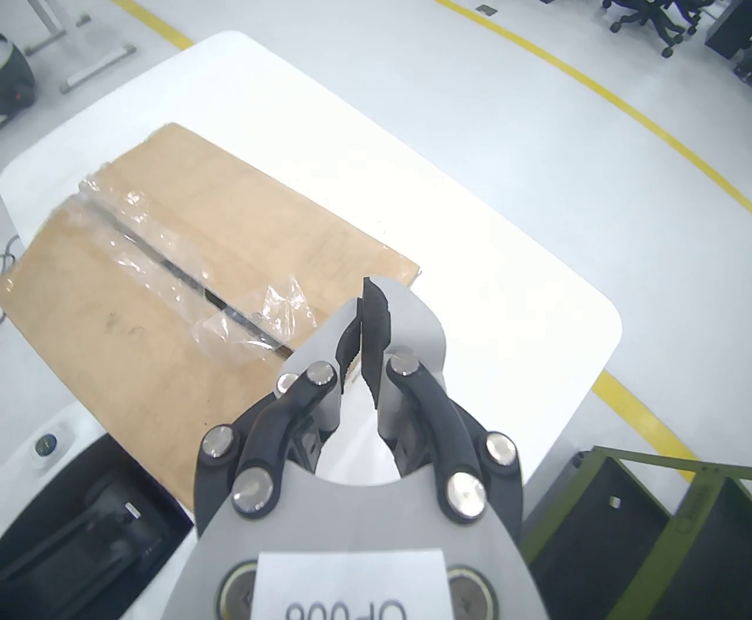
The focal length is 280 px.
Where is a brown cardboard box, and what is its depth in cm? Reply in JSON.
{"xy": [116, 341], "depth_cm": 21.5}
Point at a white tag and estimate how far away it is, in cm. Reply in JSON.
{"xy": [390, 584], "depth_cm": 4.6}
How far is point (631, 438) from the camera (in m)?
0.900
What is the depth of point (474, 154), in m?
1.269
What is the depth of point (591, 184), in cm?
123.5
